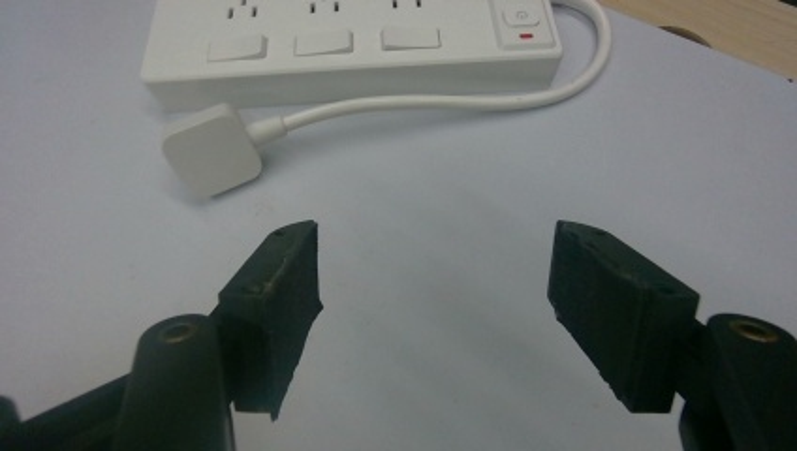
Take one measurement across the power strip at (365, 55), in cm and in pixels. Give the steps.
True size ≈ 21.1 cm
Opposite edges: (145, 55), (561, 55)
Size in pixels = 561 − 145 = 416 px
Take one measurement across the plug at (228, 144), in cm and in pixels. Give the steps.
True size ≈ 5.1 cm
Opposite edges: (173, 168), (280, 122)
Size in pixels = √((280 − 173)² + (168 − 122)²) = 116 px
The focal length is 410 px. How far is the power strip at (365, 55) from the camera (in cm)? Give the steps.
Depth = focal length × true size / size in pixels = 410 × 21.1 / 416 = 20.8 cm
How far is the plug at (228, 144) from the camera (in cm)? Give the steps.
Depth = focal length × true size / size in pixels = 410 × 5.1 / 116 = 18.0 cm
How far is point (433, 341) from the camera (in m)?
0.173
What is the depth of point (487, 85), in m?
0.217
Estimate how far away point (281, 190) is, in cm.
20.2
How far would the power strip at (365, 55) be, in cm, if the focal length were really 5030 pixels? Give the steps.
Depth = focal length × true size / size in pixels = 5030 × 21.1 / 416 = 255.1 cm
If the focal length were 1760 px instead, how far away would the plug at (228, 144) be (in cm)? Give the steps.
Depth = focal length × true size / size in pixels = 1760 × 5.1 / 116 = 77.4 cm
